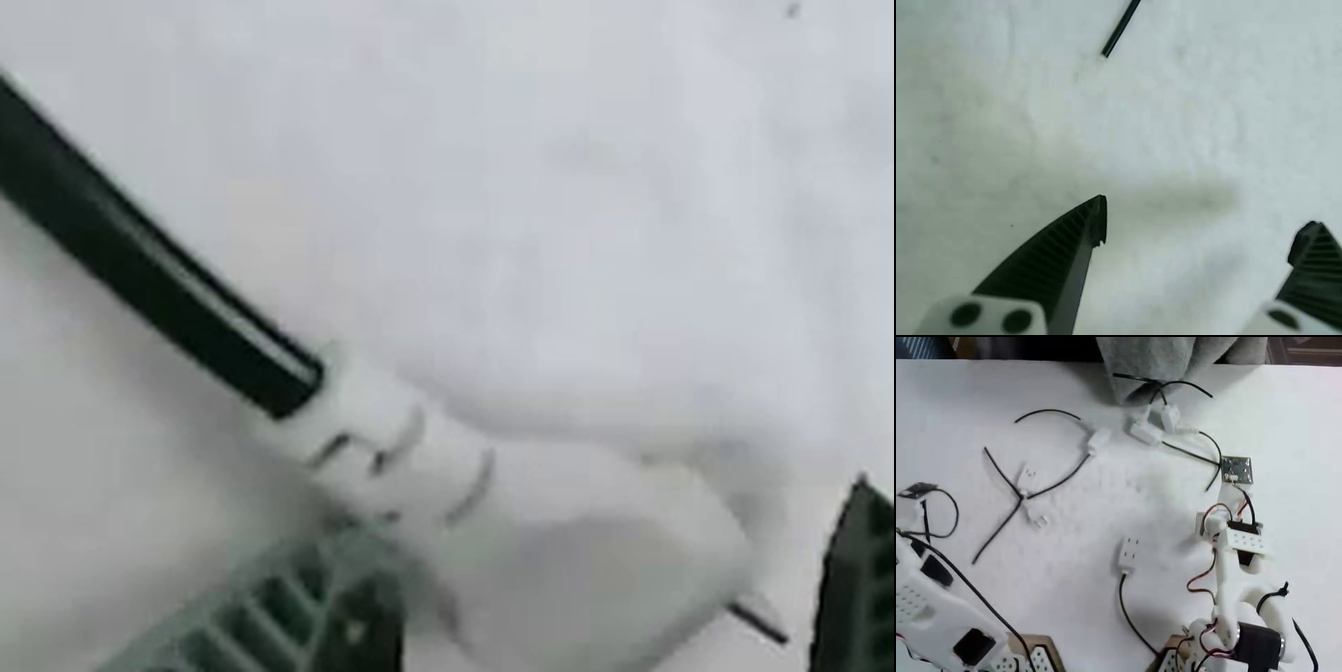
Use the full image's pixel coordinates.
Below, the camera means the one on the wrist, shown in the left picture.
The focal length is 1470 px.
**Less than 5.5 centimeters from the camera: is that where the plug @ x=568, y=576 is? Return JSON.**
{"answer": false}

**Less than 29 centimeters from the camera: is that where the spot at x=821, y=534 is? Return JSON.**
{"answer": true}

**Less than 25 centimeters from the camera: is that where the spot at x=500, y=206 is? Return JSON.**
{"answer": true}

